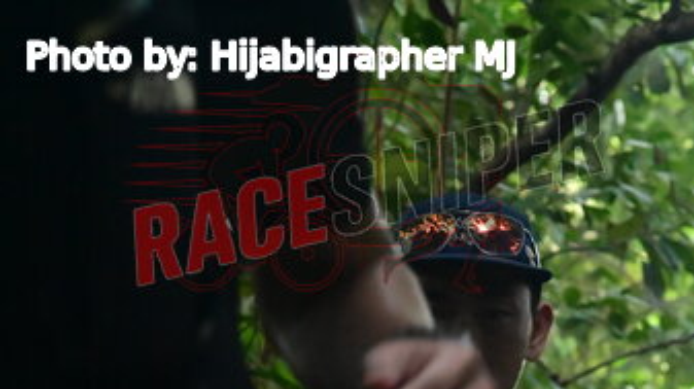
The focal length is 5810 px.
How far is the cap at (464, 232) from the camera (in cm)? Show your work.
Endpoints: (396, 225), (538, 247)
True size ≈ 16.5 cm
Size in the image = sqrt((538 - 396)^2 + (247 - 225)^2) = 144 px
Depth = focal length * true size / size in the image = 5810 * 16.5 / 144 = 665.7 cm
